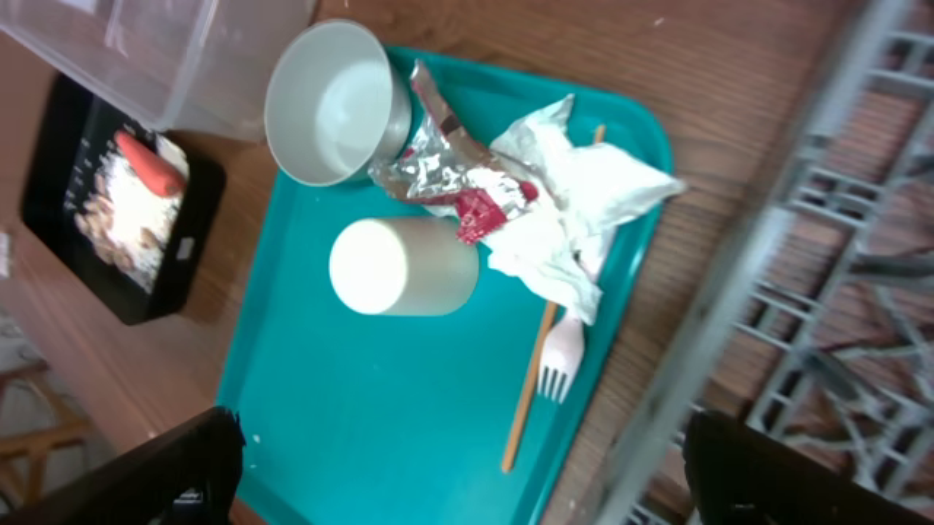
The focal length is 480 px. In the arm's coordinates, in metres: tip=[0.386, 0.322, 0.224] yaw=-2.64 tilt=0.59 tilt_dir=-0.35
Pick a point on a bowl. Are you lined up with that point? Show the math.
Bowl: at (339, 108)
Where the gripper would land: (605, 320)
Gap right in the image ≈ -0.216 m
Gap up in the image ≈ 0.162 m
Image right, in the arm's axes = (cos(yaw), sin(yaw)) = (cos(-2.64), sin(-2.64)) = (-0.877, -0.481)
Image up, in the arm's axes = (-sin(yaw), cos(yaw)) = (0.481, -0.877)
Move = gap right * image right + gap up * image up = -0.216 * (-0.877, -0.481) + 0.162 * (0.481, -0.877) = (0.267, -0.038) m
Goal = tip + move = (0.386, 0.322) + (0.267, -0.038) = (0.653, 0.284) m
Length of the move = sqrt(0.267^2 + (-0.038)^2) = 0.270 m
Lined up (within 0.02 m)? 0.270 >= 0.02, so no
